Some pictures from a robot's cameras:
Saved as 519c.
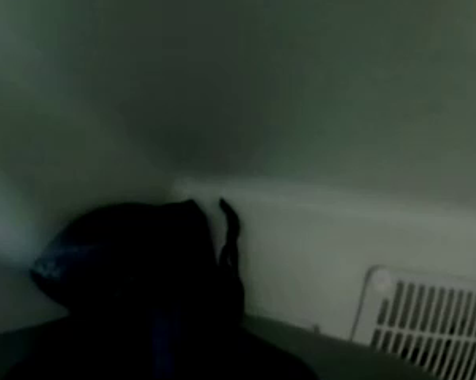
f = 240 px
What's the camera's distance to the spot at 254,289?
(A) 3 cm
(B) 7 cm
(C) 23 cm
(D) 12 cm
D
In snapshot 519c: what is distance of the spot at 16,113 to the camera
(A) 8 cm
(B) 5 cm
B
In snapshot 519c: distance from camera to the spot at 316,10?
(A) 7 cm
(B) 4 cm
B
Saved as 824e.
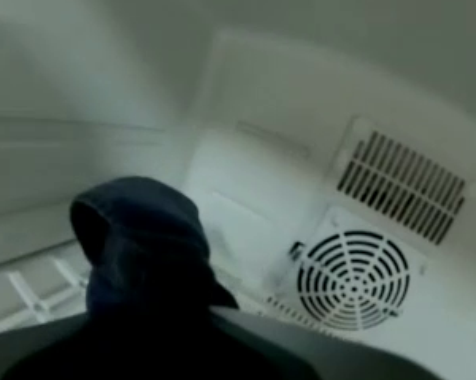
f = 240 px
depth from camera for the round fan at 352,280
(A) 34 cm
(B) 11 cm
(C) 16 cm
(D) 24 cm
C
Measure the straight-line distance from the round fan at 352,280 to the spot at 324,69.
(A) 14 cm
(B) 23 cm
A
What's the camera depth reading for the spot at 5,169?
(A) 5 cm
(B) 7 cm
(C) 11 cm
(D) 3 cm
B
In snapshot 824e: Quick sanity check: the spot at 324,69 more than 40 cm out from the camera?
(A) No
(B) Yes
A
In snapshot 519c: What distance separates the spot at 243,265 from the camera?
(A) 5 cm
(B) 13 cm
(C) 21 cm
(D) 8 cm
B
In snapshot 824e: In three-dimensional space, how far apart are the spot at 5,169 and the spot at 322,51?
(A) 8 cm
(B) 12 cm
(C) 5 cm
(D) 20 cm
D
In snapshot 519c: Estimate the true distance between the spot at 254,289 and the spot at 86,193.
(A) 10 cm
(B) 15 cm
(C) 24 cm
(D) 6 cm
A
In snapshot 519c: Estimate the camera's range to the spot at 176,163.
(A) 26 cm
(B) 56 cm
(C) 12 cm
C
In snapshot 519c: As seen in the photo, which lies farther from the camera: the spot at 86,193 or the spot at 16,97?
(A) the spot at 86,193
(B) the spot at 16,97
A
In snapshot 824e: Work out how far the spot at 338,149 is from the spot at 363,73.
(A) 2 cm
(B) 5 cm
B
